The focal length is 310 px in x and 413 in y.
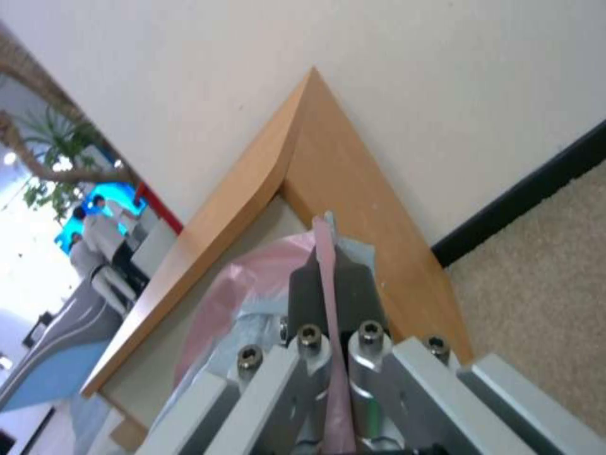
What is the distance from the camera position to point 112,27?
1.921 ft

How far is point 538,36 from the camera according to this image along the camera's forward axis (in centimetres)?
54.2

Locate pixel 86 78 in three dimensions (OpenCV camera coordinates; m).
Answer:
(-0.452, -0.231, 0.631)

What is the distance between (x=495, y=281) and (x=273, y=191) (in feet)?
1.72

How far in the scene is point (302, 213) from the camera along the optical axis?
290 millimetres

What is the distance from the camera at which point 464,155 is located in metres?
0.64

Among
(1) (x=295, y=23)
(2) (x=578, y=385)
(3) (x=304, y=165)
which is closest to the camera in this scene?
(3) (x=304, y=165)

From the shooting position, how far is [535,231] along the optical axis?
1.933ft

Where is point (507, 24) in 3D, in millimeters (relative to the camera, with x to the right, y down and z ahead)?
(358, -268, 537)

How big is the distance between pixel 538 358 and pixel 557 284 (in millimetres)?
109

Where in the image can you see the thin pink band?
[328, 266]

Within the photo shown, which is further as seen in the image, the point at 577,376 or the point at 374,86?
the point at 374,86

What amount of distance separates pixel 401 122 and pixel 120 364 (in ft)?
1.86

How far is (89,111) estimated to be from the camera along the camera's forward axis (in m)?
0.66

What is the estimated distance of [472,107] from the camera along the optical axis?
0.60 meters

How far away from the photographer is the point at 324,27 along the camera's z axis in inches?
21.97

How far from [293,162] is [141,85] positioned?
48.6 centimetres

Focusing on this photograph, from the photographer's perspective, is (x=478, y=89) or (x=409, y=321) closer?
(x=409, y=321)
